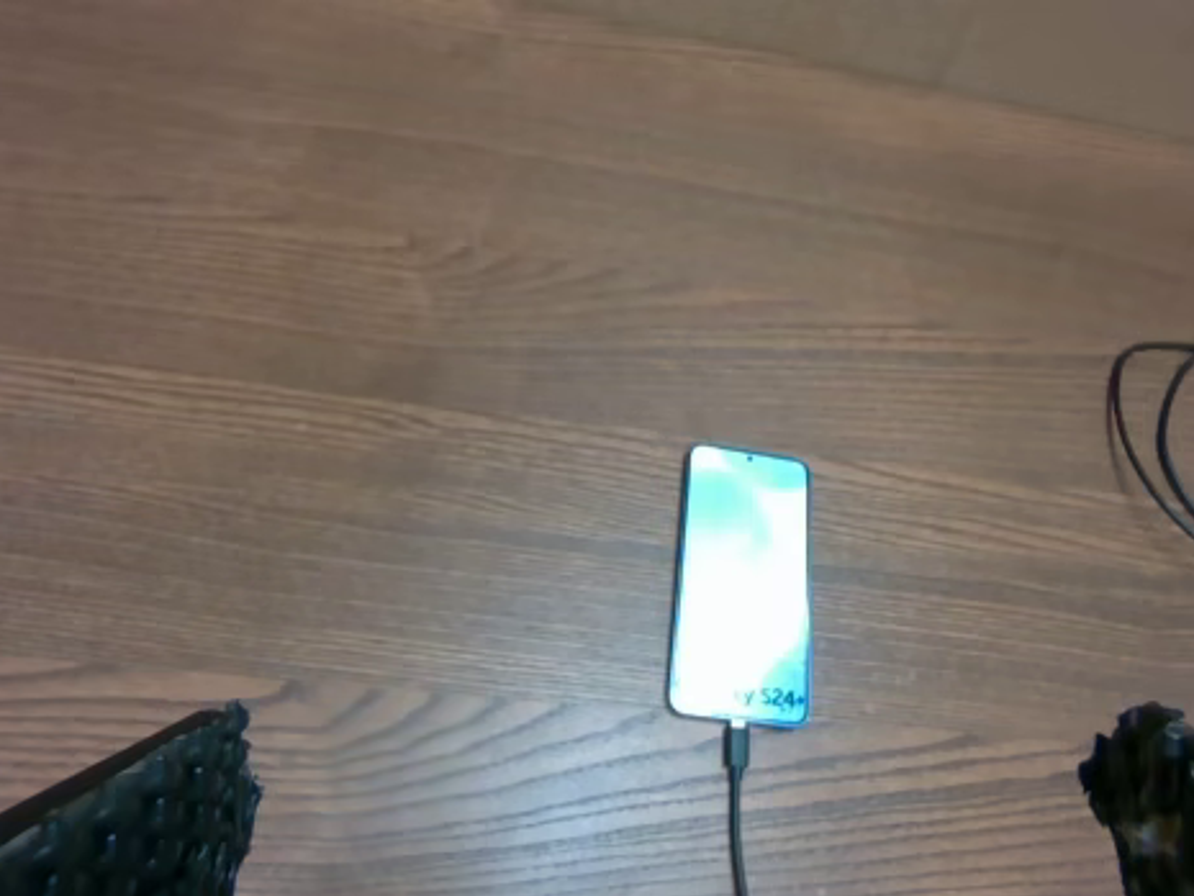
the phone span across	7.5cm
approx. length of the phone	15.6cm
